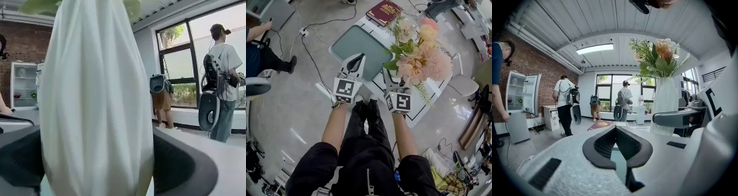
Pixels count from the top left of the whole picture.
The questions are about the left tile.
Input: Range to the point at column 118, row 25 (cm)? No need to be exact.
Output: Estimated at 8 centimetres.
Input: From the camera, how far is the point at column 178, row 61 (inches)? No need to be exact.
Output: I'd say 114 inches.
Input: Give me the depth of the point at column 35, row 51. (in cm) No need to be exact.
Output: 199 centimetres.
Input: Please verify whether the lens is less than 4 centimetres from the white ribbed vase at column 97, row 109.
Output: no
